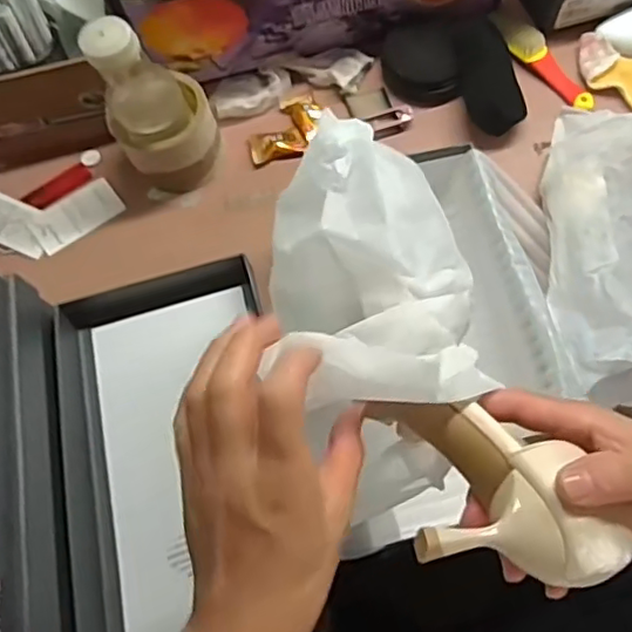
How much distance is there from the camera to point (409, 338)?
357 mm

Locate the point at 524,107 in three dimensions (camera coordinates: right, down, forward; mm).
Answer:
(217, -217, 630)

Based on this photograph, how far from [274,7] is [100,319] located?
1.078ft

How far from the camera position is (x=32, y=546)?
1.643 ft

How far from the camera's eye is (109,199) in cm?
67.0

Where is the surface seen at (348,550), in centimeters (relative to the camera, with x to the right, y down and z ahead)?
(2.6, 14.4, 45.0)

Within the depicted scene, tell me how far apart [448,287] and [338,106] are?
36.4 cm

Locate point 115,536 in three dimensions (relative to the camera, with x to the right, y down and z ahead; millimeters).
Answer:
(-147, 162, 576)

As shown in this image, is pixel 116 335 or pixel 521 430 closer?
pixel 521 430

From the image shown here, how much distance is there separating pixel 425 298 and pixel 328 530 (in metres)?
0.127

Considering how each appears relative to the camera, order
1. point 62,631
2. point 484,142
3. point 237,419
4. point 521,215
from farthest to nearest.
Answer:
point 484,142
point 521,215
point 62,631
point 237,419

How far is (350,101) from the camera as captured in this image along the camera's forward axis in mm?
673

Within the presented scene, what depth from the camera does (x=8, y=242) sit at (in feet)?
2.155

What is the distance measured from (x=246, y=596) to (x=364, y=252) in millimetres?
174

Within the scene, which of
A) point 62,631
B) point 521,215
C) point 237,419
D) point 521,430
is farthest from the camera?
point 521,215

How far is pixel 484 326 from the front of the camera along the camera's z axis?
554mm

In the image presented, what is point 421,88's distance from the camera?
64.6 cm

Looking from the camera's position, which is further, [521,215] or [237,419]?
[521,215]

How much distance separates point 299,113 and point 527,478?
467mm

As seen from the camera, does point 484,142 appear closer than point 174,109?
No

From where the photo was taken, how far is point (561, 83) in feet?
2.143

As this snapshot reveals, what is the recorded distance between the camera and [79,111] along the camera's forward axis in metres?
0.665

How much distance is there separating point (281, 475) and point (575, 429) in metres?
0.158
